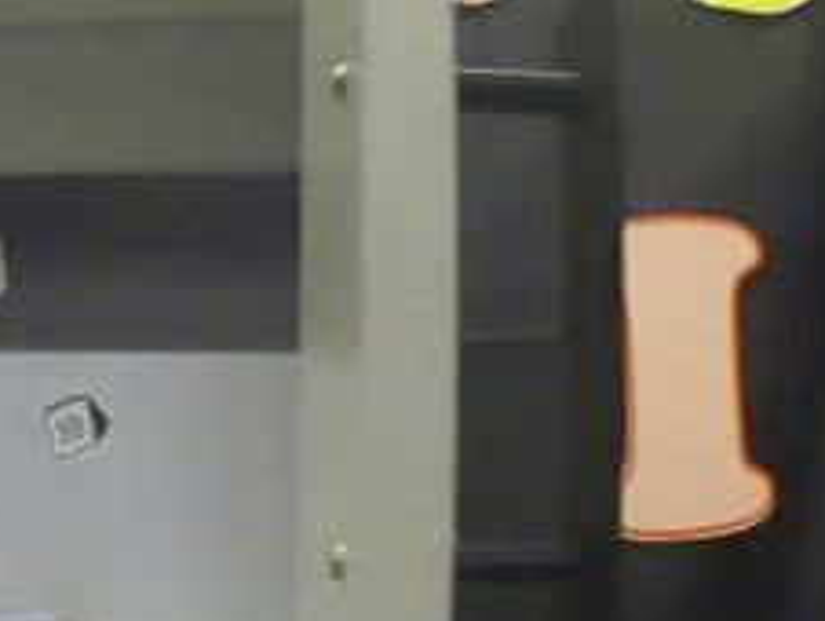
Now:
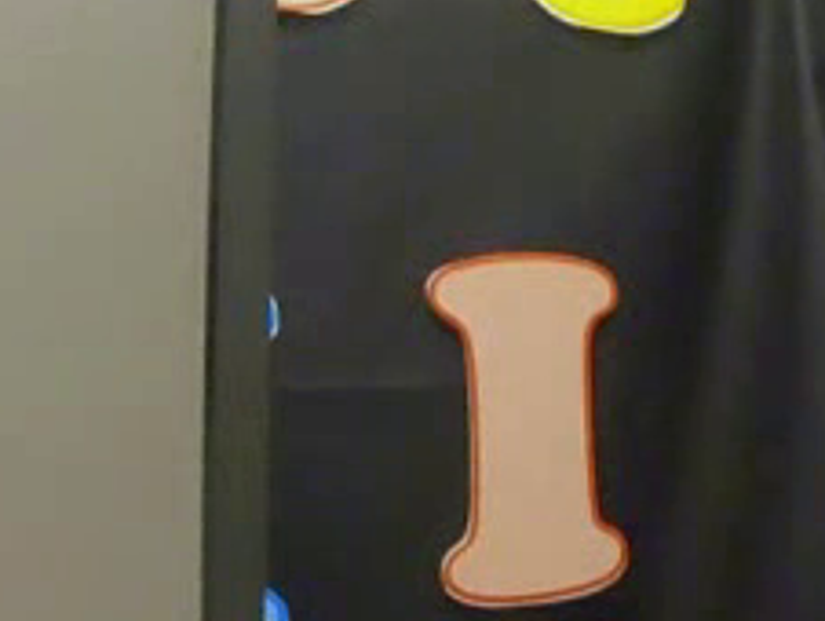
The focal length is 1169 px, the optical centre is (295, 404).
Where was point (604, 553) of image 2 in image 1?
[752, 492]
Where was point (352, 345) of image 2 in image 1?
[520, 301]
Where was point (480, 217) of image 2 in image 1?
[635, 184]
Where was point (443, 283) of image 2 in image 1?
[601, 244]
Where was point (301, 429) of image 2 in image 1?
[478, 377]
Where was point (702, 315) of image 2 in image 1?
out of view
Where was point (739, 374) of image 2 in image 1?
out of view
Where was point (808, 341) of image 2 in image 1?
out of view
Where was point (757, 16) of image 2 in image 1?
out of view
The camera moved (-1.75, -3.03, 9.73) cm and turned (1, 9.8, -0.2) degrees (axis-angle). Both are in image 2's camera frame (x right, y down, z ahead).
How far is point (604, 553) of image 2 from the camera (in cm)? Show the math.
In image 1: (752, 492)
Lens distortion: too large to triangulate
Estimated depth ≈ 94.6 cm
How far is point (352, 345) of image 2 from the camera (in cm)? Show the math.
In image 1: (520, 301)
Lens distortion: too large to triangulate
Estimated depth ≈ 90.5 cm
